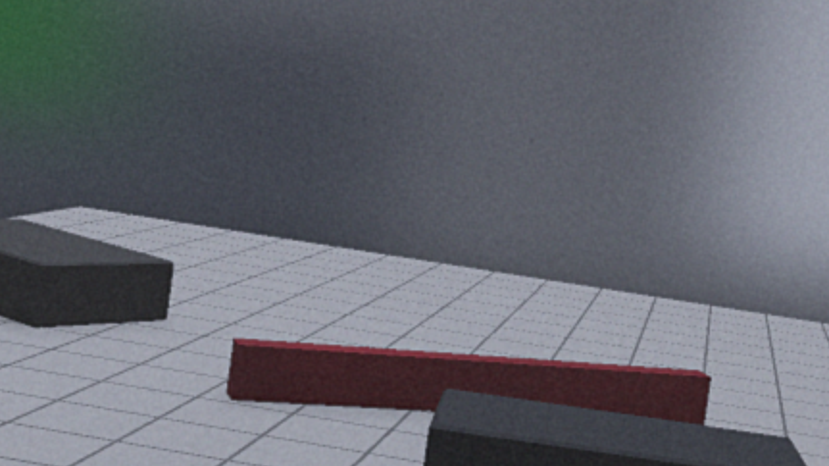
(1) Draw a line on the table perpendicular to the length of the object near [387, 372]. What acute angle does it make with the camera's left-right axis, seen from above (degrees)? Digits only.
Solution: 74
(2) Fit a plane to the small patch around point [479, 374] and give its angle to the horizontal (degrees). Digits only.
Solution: 90
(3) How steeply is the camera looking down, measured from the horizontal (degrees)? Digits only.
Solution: 6
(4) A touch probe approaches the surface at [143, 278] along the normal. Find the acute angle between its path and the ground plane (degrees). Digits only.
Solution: 0
